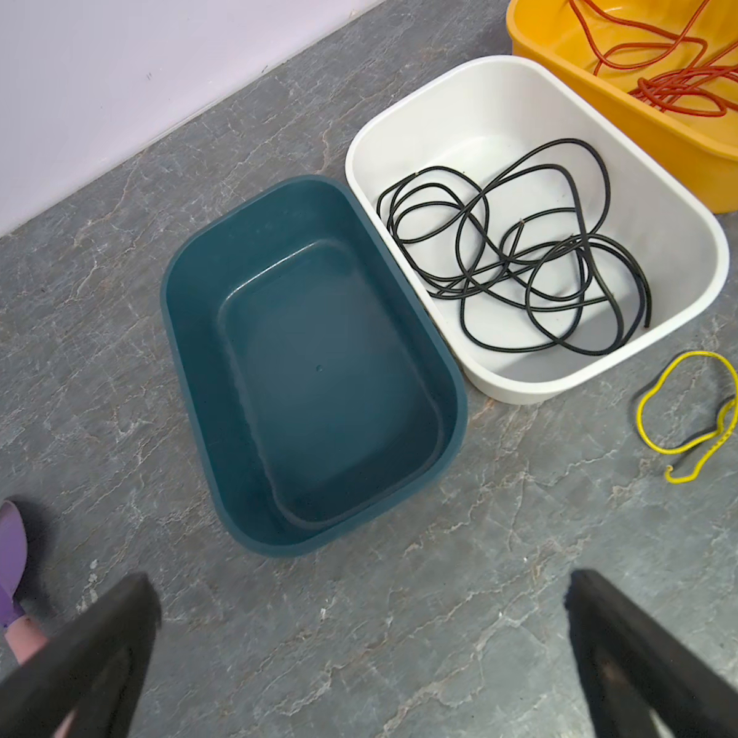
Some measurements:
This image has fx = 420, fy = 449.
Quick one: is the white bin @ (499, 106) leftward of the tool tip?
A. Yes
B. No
B.
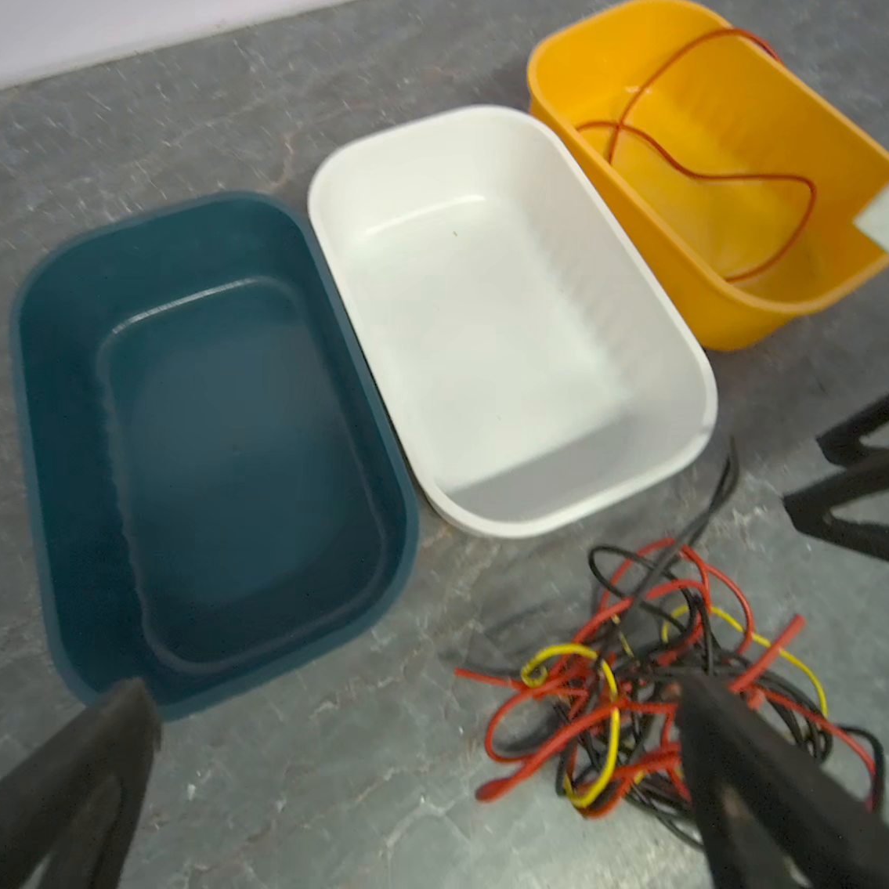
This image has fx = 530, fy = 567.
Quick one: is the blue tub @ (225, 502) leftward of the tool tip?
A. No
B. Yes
B.
